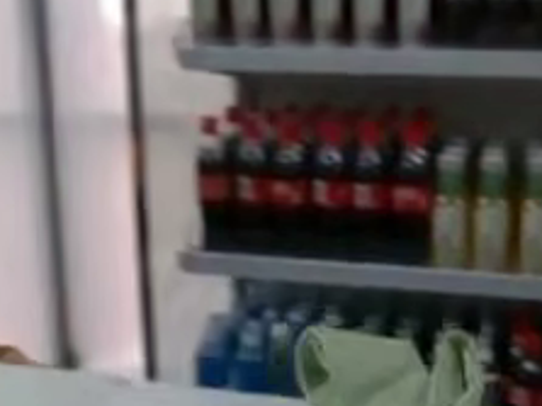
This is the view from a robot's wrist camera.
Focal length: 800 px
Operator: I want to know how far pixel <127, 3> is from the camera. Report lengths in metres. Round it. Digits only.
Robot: 1.34
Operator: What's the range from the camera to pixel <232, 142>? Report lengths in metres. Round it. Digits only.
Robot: 1.43
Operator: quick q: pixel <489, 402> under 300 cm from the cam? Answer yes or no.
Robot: Yes.
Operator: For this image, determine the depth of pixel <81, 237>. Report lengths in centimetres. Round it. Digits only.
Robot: 228
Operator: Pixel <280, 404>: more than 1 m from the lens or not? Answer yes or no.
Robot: No.
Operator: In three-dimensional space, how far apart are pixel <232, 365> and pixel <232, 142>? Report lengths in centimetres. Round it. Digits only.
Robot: 40
